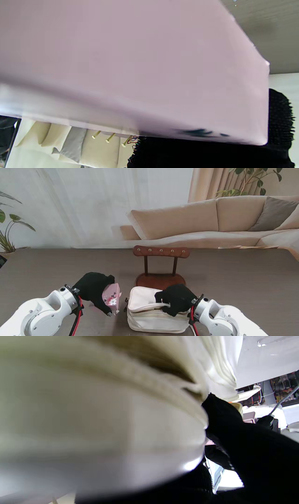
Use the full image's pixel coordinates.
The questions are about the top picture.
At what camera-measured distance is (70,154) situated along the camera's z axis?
698 mm

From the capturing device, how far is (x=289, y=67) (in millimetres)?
396

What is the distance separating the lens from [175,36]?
0.063 metres

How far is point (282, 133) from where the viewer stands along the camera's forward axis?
0.096 meters

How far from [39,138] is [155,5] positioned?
921 millimetres

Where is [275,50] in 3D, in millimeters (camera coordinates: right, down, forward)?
(221, -59, 341)

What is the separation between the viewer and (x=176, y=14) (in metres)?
0.064

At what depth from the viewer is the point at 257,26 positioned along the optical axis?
11.16 inches

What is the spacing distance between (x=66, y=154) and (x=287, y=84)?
0.724m

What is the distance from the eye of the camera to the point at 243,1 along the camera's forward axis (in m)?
0.241

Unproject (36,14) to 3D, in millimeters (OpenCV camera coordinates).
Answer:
(-25, -15, 44)

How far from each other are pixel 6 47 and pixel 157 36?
38mm

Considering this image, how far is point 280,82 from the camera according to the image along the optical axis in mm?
419

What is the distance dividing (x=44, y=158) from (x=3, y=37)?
2.964 ft
